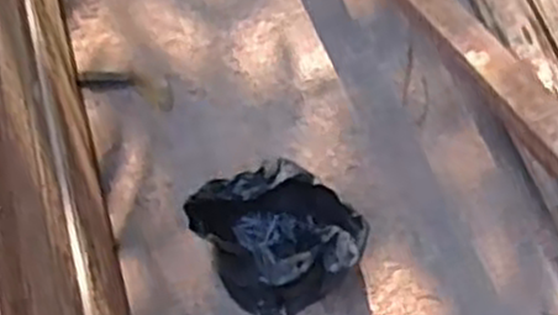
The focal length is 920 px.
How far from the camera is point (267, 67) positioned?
1235mm

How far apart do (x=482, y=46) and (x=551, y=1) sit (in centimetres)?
23.0

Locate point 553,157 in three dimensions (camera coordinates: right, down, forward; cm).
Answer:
(23.6, 0.0, 77.5)

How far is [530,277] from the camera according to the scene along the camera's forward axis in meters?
1.068

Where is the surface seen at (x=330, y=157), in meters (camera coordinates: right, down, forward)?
(0.065, 0.000, 1.169)

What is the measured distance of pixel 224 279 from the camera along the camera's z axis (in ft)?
3.606

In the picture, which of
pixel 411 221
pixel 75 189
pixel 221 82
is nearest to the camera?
pixel 75 189

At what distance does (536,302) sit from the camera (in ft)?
3.436

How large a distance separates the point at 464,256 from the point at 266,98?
334 mm

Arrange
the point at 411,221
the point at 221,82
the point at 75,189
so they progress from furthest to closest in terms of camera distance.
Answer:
the point at 221,82 → the point at 411,221 → the point at 75,189

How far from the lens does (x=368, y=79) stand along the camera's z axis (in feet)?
3.965

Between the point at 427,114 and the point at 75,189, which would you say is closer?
the point at 75,189

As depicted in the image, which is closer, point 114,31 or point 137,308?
point 137,308

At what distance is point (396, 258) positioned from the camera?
42.99 inches

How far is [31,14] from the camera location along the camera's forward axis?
1.062 metres

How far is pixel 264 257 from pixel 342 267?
0.281ft

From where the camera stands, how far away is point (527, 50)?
1048 mm

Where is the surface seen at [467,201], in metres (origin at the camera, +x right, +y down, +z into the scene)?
(0.234, 0.055, 1.130)

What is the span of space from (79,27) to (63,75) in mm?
208

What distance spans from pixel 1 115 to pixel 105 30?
0.466 m

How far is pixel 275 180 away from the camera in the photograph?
1011mm

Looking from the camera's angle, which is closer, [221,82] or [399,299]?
[399,299]

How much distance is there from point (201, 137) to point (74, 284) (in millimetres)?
342
